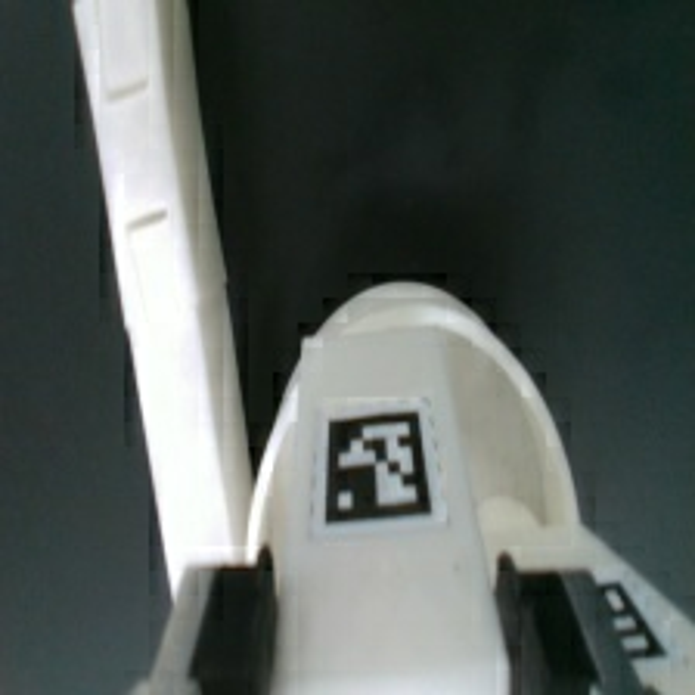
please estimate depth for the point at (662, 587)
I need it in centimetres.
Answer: 17.7
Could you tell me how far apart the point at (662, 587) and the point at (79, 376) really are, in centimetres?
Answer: 21.2
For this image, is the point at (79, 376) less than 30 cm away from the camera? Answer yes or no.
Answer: yes
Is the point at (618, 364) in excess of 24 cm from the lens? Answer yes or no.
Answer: no
